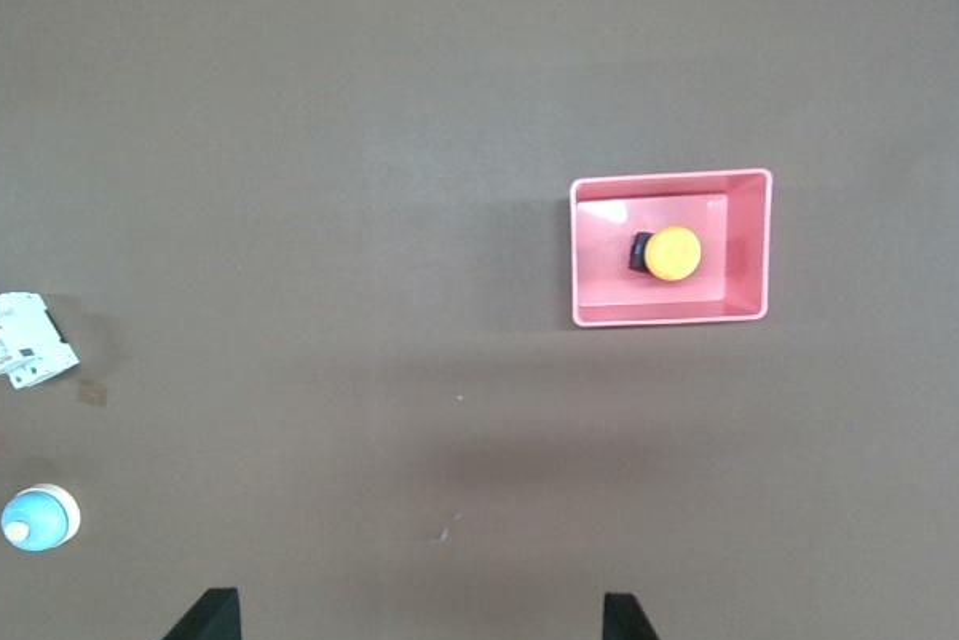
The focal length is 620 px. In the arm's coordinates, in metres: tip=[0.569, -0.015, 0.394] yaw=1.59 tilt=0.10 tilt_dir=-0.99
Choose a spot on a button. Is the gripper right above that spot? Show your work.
Button: pixel (674, 254)
Going straight down, the gripper lands at: (489, 375)
Gap right in the picture ≈ 0.139 m
Gap up in the picture ≈ 0.101 m
Picture right, in the arm's axes = (cos(yaw), sin(yaw)) = (cos(1.59), sin(1.59)) = (-0.019, 1.000)
Picture up, in the arm's axes = (-sin(yaw), cos(yaw)) = (-1.000, -0.019)
Move = gap right * picture right + gap up * picture up = 0.139 * (-0.019, 1.000) + 0.101 * (-1.000, -0.019) = (-0.104, 0.137) m
Goal = tip + move = (0.569, -0.015) + (-0.104, 0.137) = (0.465, 0.122) m
Length of the move = sqrt((-0.104)^2 + 0.137^2) = 0.172 m
Lined up (within 0.02 m)? 0.172 >= 0.02, so no
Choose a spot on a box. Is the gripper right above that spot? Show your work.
Box: pixel (750, 254)
Going straight down, the gripper lands at: (489, 375)
Gap right in the picture ≈ 0.206 m
Gap up in the picture ≈ 0.102 m
Picture right, in the arm's axes = (cos(yaw), sin(yaw)) = (cos(1.59), sin(1.59)) = (-0.019, 1.000)
Picture up, in the arm's axes = (-sin(yaw), cos(yaw)) = (-1.000, -0.019)
Move = gap right * picture right + gap up * picture up = 0.206 * (-0.019, 1.000) + 0.102 * (-1.000, -0.019) = (-0.106, 0.204) m
Goal = tip + move = (0.569, -0.015) + (-0.106, 0.204) = (0.463, 0.189) m
Length of the move = sqrt((-0.106)^2 + 0.204^2) = 0.230 m
Lined up (within 0.02 m)? 0.230 >= 0.02, so no
